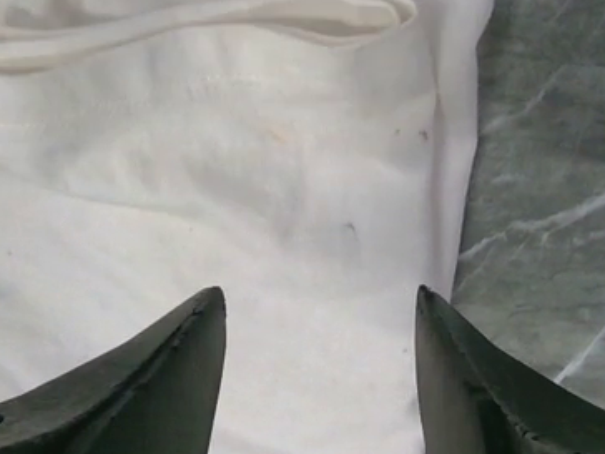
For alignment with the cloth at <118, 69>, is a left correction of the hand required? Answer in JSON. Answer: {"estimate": true}
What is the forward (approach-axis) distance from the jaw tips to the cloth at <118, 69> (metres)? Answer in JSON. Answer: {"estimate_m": 0.064}
